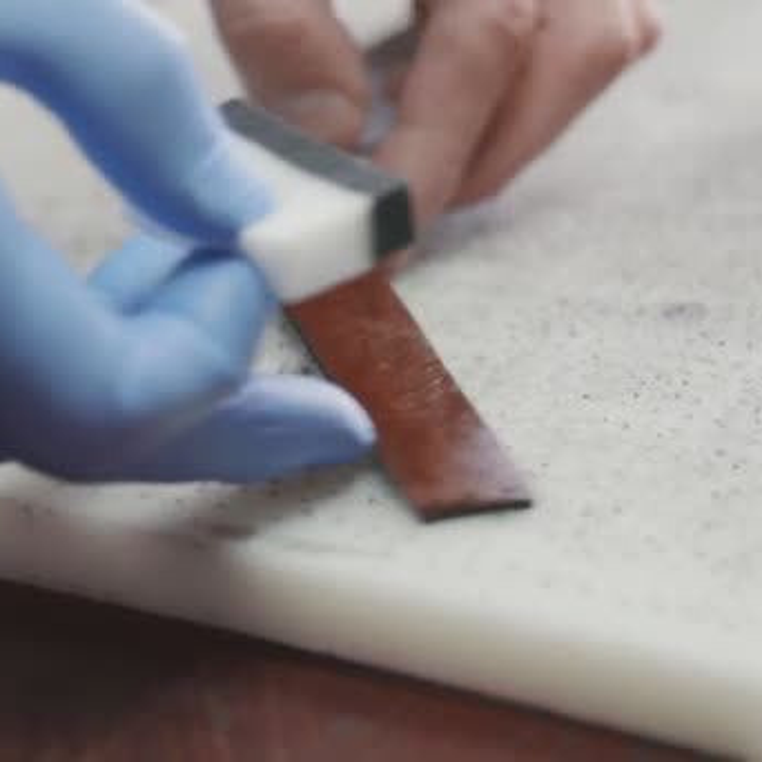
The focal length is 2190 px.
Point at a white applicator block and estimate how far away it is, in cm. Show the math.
Location: (317, 208)
Opposite edges: (228, 103), (368, 270)
Size in pixels = √((368 − 228)² + (270 − 103)²) = 218 px
Physical size ≈ 3.1 cm
Distance = focal length × physical size / size in pixels = 2190 × 3.1 / 218 = 31.1 cm
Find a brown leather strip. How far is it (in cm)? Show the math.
Location: (408, 402)
Opposite edges: (328, 292), (489, 509)
Size in pixels = √((489 − 328)² + (509 − 292)²) = 270 px
Physical size ≈ 4.5 cm
Distance = focal length × physical size / size in pixels = 2190 × 4.5 / 270 = 36.5 cm
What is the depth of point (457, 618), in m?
0.32
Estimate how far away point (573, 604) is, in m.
0.32
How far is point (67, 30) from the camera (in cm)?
28.7
